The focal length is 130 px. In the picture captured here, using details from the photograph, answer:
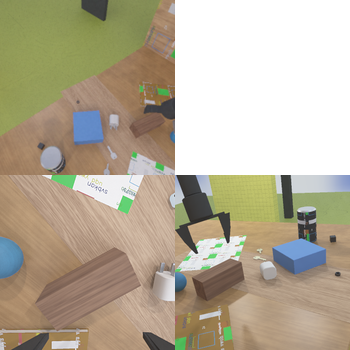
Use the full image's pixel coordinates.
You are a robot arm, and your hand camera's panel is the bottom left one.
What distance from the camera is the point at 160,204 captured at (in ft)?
0.63

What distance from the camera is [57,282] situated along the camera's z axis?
19.2cm

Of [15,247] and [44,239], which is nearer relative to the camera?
[15,247]

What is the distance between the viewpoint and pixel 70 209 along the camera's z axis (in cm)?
18.7

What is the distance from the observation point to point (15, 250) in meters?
0.17

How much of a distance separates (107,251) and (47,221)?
3.98 inches

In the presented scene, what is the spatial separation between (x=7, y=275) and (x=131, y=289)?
0.16 meters

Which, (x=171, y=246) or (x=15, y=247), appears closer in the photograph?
(x=15, y=247)

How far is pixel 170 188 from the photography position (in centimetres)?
18.5

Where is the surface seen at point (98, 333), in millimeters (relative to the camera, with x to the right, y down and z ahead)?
(21, 139, 248)

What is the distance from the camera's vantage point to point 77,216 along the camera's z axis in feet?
0.62

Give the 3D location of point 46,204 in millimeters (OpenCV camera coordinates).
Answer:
(-58, -83, 185)

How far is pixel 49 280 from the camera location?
0.704 feet

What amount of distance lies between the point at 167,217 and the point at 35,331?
29.8cm

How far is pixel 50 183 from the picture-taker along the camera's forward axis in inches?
7.01

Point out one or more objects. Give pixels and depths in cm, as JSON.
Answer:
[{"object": "block", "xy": [87, 288], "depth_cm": 16.0}, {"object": "ball", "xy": [0, 257], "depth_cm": 15.2}, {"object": "plug", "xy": [168, 283], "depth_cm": 18.6}]

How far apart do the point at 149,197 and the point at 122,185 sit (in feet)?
0.15

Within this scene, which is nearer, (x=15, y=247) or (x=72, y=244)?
(x=15, y=247)
